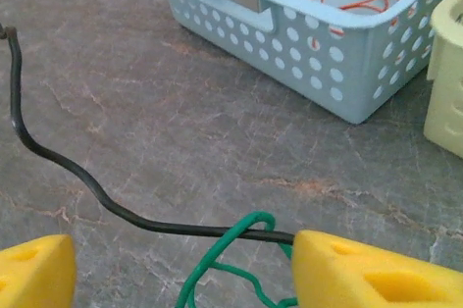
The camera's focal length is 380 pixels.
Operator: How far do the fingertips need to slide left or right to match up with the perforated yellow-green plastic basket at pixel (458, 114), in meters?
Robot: right by 0.131m
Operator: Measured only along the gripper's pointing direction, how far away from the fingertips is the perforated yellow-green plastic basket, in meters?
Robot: approx. 0.091m
